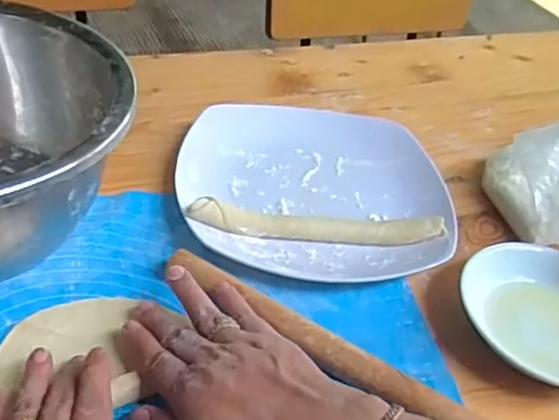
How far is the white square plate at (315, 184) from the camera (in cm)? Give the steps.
Edges: (173, 179), (455, 212)
Actual span ≈ 25.2 cm
Span in the image = √((455 − 173)² + (212 − 179)²) = 284 px
Focal length ≈ 620 px
Depth = focal length × actual span / span in the image = 620 × 25.2 / 284 = 55.0 cm
